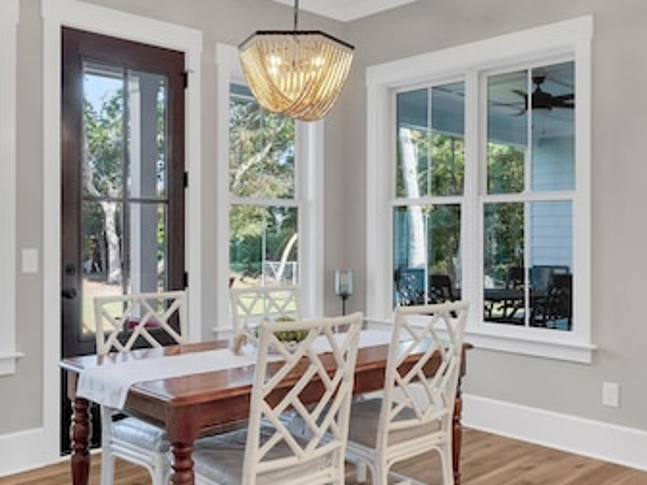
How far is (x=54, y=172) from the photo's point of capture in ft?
12.3

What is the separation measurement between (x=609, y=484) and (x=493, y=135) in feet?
7.36

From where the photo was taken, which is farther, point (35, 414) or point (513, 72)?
point (513, 72)

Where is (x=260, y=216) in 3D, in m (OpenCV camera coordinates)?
(-0.44, -0.18, 4.86)

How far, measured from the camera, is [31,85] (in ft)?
12.1

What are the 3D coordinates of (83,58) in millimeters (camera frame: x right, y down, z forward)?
(-1355, -1042, 3919)

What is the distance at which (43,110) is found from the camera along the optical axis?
12.2 ft

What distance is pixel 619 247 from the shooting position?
384 centimetres

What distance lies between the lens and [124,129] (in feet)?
13.5

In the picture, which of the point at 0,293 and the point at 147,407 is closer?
the point at 147,407

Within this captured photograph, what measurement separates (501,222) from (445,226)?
0.48 m

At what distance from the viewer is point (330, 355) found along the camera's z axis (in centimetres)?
297

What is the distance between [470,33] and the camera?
451cm

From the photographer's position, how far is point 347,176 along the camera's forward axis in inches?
210

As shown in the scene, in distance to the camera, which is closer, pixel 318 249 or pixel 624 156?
pixel 624 156

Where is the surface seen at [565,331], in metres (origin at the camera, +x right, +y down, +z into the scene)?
(1.45, 0.54, 4.15)

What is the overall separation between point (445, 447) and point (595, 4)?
103 inches

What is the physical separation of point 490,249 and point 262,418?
263cm

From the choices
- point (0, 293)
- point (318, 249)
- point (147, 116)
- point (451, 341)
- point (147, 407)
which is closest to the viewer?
point (147, 407)

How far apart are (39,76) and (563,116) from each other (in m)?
3.01

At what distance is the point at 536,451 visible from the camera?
158 inches

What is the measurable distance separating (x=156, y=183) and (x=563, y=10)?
8.67 feet

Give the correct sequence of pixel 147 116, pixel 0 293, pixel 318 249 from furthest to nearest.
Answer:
pixel 318 249
pixel 147 116
pixel 0 293
